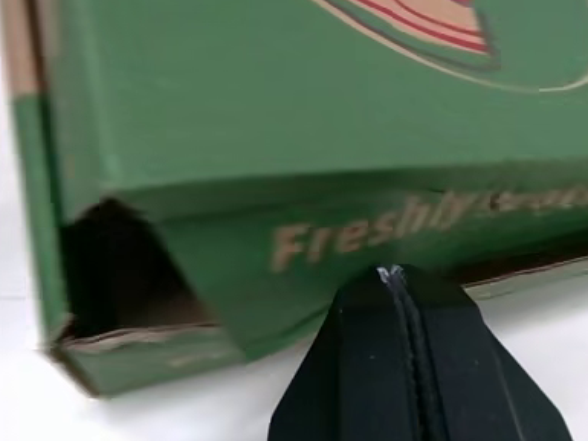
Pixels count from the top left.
Question: Which of the two, the surface at 471,272 or the surface at 217,159, is further from the camera?
Answer: the surface at 471,272

Question: What's the straight distance from the surface at 506,246 over to the surface at 239,124 (inches)?
Answer: 2.7in

Question: How far away from the viewer does the surface at 34,231 sit (inches)?
Answer: 3.7in

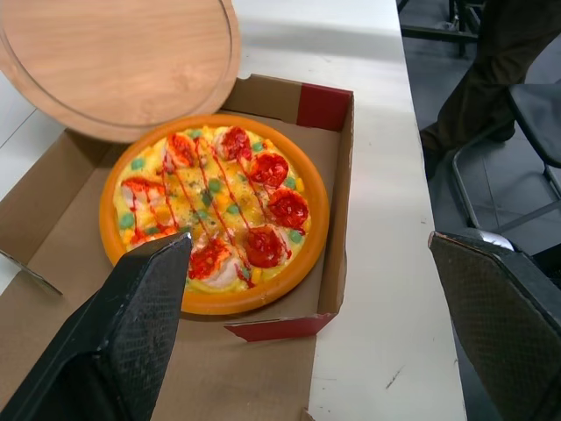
Question: Which of the two, the surface at 517,17 or the surface at 128,121, is further from the camera?
Answer: the surface at 517,17

Question: What's the straight distance from the surface at 128,121 over to the surface at 313,196 (inches)?
Answer: 6.4in

Question: How far away from the viewer does the surface at 37,32 sit (inches)?
Answer: 9.7in

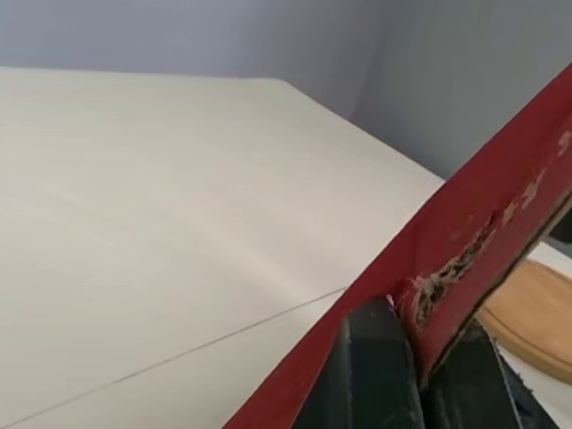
Question: Which of the two, the surface at 213,280 or the surface at 360,308, is further from the camera?
Answer: the surface at 213,280

Question: What's the straight distance from the surface at 360,308 over to the surface at 538,279 (inches)?
Answer: 21.7in

Question: How far away from the viewer does the surface at 483,373 sit (inches)?
Answer: 2.7in

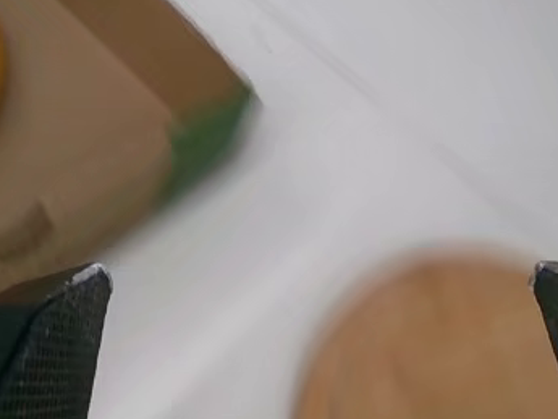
Question: Which of the two, the surface at 387,384 or the surface at 128,101, is further from the camera?
Answer: the surface at 128,101

Question: What's the straight distance from the surface at 236,405 over to the surface at 387,384 (inches)?
Answer: 2.1in

Question: How far away from the viewer does the surface at 448,389 sit (inches)?
Answer: 9.0in

